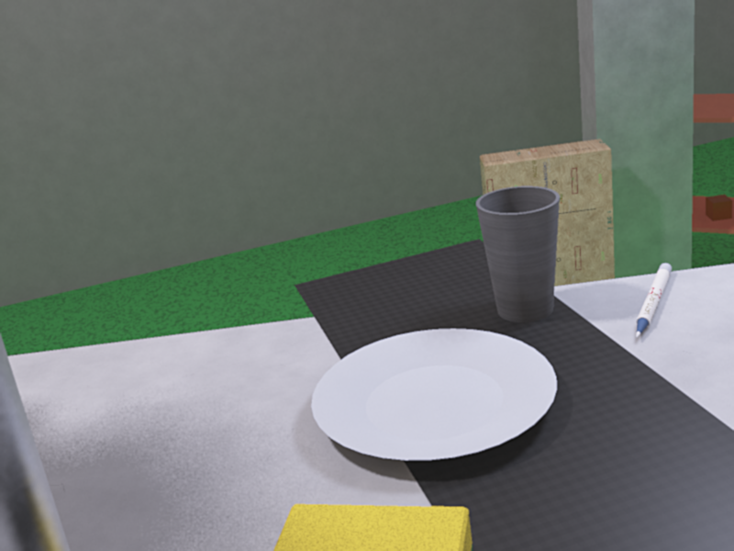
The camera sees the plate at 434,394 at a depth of 678 millimeters.
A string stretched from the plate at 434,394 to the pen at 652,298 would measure 225 millimeters.
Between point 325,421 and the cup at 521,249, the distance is 228 millimeters.
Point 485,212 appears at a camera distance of 739 millimeters.
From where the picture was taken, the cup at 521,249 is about 738 millimeters away.
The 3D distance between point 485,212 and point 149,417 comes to 327 millimeters.
